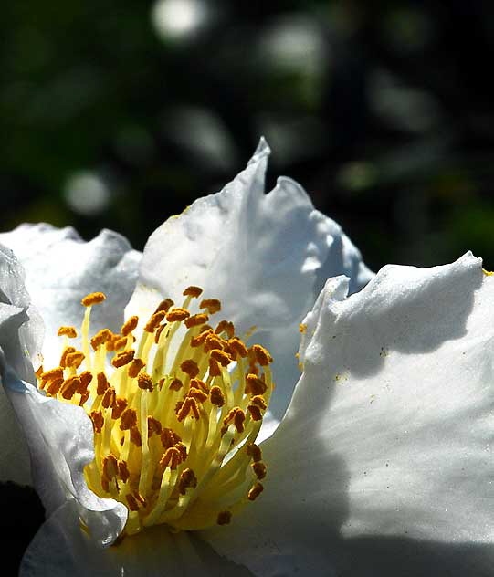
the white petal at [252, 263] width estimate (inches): 1.0
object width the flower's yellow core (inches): 1.1
